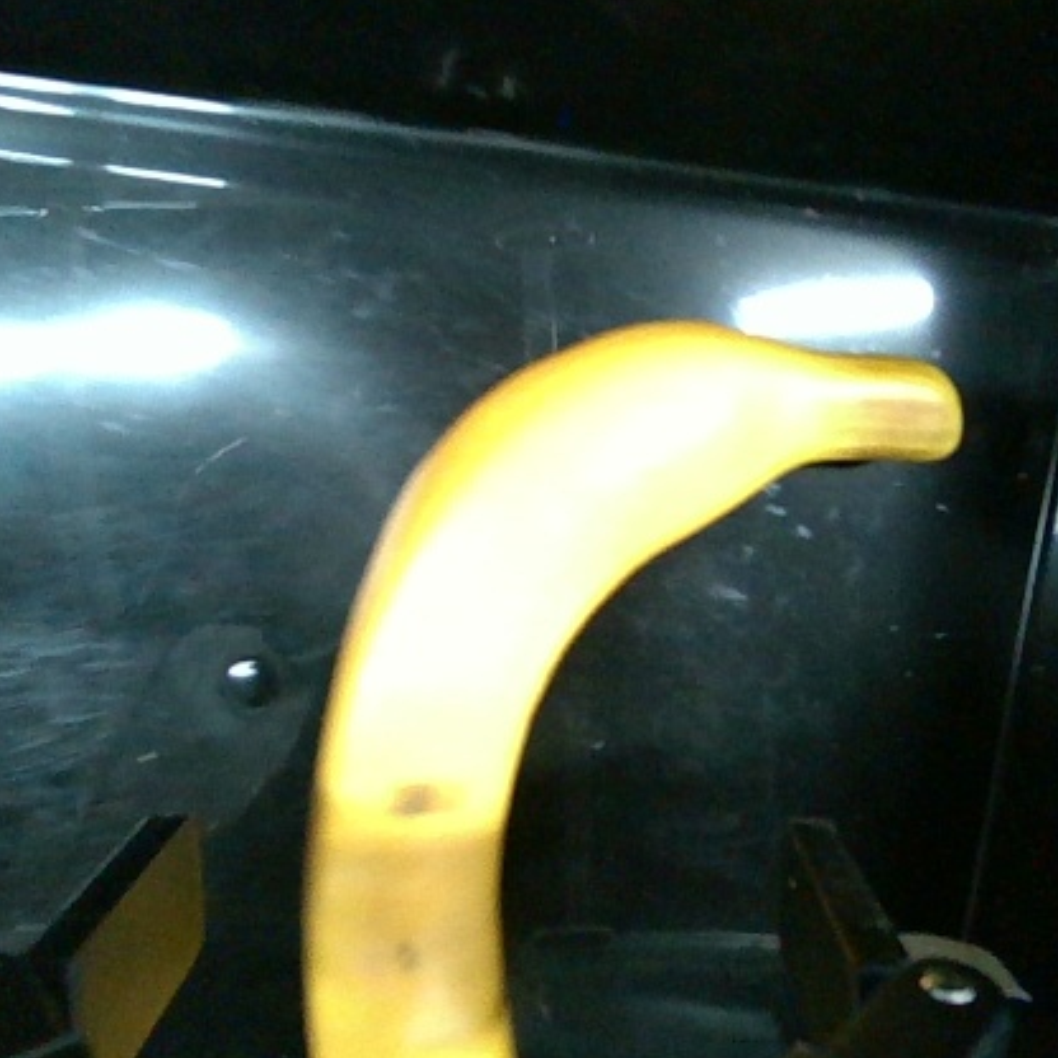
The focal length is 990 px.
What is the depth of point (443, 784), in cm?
15.3
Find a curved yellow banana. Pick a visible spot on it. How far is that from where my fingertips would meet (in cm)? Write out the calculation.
Where the fingertips would meet: pixel (490, 877), depth ≈ 16.4 cm
Curved yellow banana: pixel (626, 441), depth ≈ 15.3 cm
Forward = object depth - fingertip depth = 15.3 - 16.4 = -1.1 cm
Right of the fingertips ≈ 2.2 cm
Down from the fingertips ≈ -7.2 cm
Total distance = √(forward² + right² + down²) = √((-1.1)² + 2.2² + (-7.2)²) = 7.6 cm
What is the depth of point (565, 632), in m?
0.16
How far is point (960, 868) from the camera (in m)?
0.20
